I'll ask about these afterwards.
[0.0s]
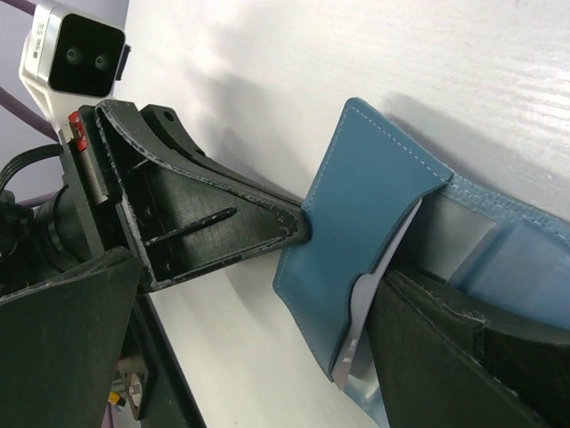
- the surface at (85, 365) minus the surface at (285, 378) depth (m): -0.11
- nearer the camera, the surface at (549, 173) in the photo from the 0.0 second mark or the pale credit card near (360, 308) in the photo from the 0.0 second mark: surface at (549, 173) in the photo from the 0.0 second mark
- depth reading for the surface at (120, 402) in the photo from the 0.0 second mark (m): 0.41
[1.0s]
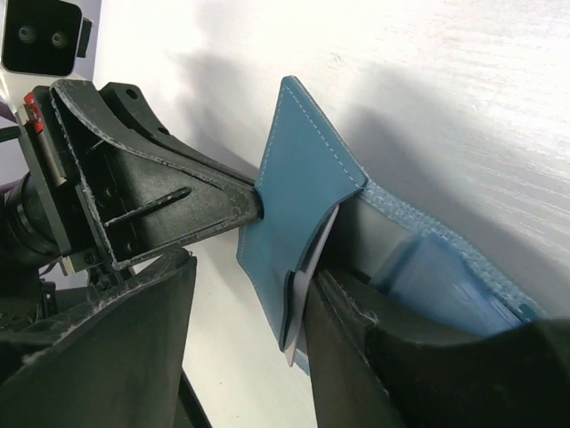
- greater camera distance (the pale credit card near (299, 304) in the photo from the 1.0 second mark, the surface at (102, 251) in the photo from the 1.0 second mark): surface at (102, 251) in the photo from the 1.0 second mark
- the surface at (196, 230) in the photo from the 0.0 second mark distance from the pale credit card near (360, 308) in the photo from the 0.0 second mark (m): 0.09
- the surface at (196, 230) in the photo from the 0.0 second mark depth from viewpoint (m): 0.19
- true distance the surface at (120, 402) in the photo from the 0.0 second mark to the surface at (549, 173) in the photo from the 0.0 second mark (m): 0.45
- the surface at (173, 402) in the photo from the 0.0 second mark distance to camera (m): 0.30
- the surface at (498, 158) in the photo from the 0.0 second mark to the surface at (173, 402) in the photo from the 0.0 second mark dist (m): 0.29
